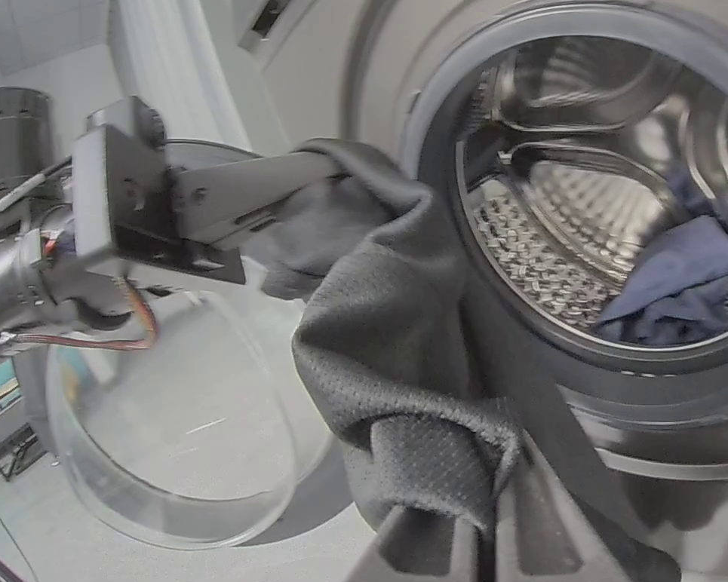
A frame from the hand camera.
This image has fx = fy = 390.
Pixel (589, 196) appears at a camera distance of 48 cm.
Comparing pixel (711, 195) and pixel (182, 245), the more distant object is pixel (711, 195).
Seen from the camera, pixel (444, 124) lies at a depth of 28 cm.
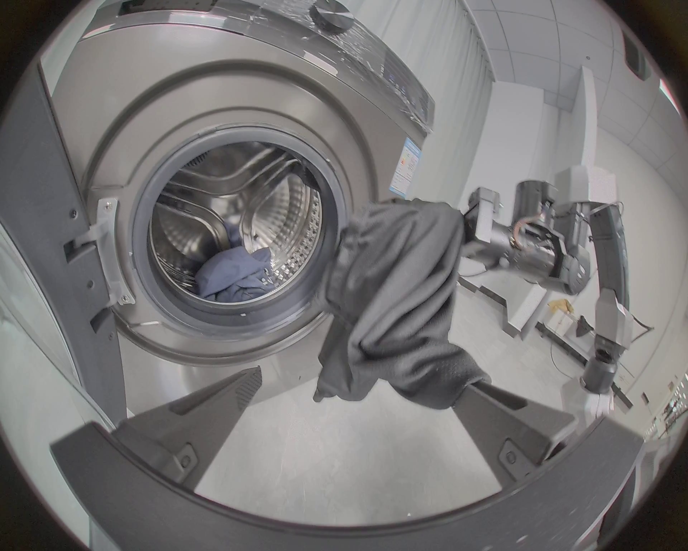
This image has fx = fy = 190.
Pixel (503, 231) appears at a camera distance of 16 cm.
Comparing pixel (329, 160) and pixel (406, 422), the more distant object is pixel (406, 422).
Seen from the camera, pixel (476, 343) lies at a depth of 102 cm.
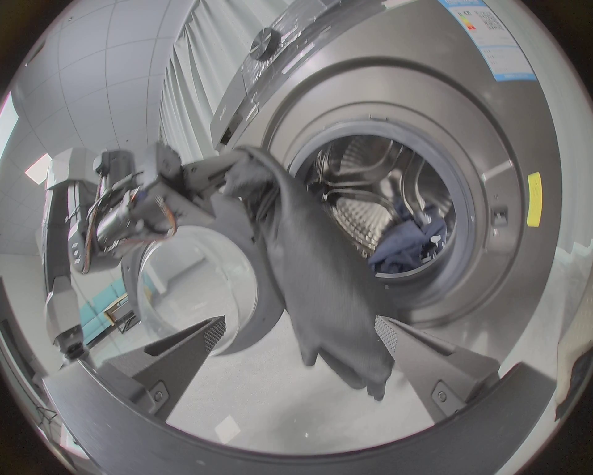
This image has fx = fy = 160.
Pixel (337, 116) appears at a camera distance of 18 cm.
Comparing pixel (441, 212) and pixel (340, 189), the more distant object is pixel (340, 189).
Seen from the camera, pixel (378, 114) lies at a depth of 14 cm.
